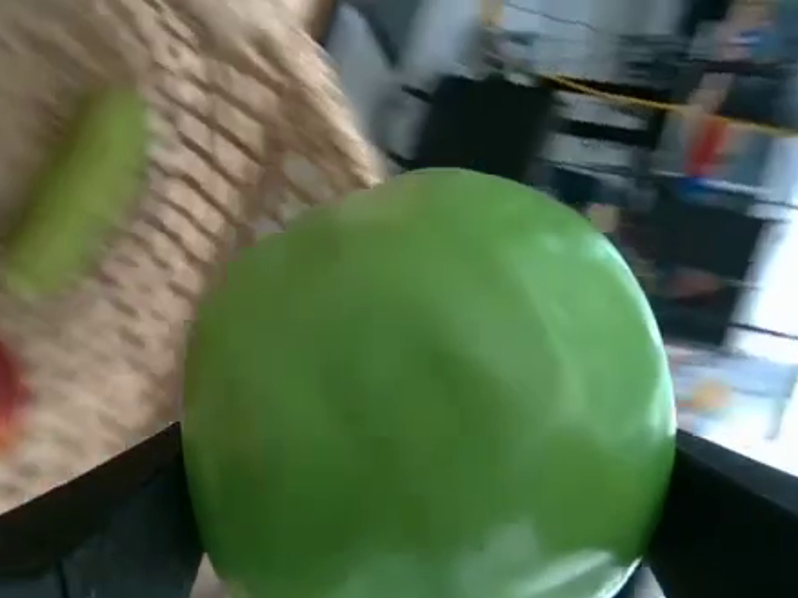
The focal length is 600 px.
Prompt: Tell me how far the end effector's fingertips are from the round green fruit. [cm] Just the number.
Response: 3.3

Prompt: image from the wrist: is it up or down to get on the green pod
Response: up

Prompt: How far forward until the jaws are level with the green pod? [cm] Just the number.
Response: 21.8

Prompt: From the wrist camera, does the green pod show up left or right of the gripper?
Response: left

